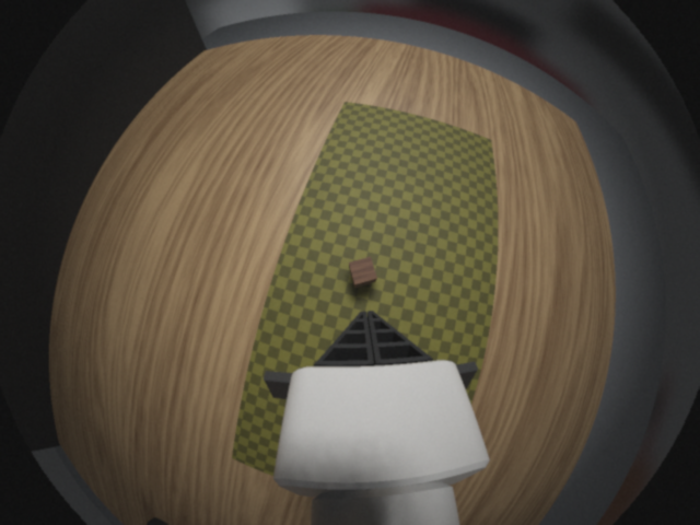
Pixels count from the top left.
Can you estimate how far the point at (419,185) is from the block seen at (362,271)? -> 122 millimetres
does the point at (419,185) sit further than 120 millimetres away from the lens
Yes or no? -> Yes
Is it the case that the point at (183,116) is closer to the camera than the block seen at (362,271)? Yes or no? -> No
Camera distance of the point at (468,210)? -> 229 millimetres
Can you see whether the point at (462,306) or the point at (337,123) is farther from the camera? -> The point at (337,123)
